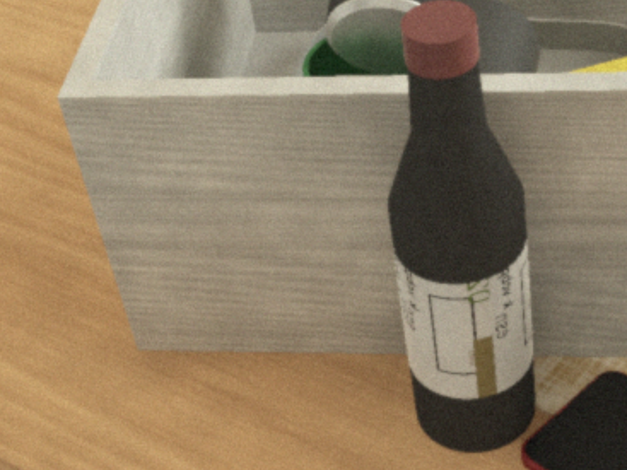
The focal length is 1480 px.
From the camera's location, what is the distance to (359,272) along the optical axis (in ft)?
2.407

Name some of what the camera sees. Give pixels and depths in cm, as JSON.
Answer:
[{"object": "bottle", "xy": [460, 245], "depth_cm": 62.3}]

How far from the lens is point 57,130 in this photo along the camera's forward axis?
37.70 inches

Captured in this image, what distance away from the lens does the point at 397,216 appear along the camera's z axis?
63.6 centimetres

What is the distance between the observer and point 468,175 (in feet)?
2.007

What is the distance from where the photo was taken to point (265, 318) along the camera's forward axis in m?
0.767

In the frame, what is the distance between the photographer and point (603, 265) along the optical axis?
706mm

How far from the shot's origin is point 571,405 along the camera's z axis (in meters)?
0.718
